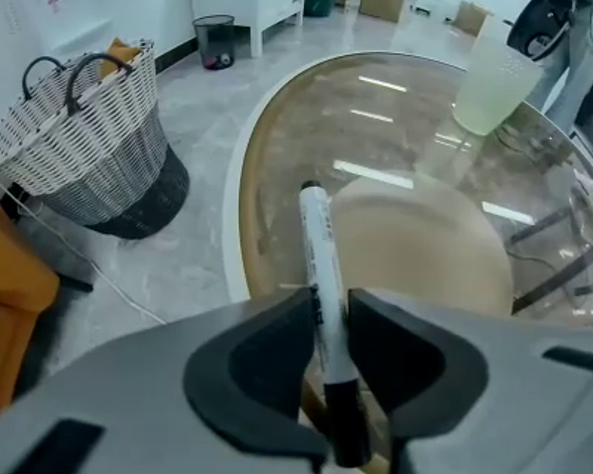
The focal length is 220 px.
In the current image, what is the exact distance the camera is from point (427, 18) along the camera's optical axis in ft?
8.810

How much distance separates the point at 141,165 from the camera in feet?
1.525

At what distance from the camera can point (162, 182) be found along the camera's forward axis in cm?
55.9

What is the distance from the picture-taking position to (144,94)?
38.7cm

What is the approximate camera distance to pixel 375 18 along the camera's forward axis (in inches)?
77.15

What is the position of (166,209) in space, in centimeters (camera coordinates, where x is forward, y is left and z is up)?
(60.0, 36.5, 6.4)

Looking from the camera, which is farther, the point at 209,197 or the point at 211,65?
the point at 211,65

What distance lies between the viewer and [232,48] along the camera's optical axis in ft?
3.313

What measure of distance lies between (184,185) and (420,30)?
359.8cm

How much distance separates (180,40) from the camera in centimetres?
100.4

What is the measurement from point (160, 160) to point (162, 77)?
0.922 metres

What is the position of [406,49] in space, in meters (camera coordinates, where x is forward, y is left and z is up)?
(1.439, -0.996, 1.703)

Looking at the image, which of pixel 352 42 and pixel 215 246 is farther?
pixel 352 42

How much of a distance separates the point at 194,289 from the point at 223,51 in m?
1.263

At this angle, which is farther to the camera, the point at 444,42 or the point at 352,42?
the point at 444,42

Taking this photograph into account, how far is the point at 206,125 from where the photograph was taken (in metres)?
0.818

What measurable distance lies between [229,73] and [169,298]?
1152 mm

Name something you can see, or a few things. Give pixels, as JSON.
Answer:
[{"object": "black cap", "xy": [347, 427]}]
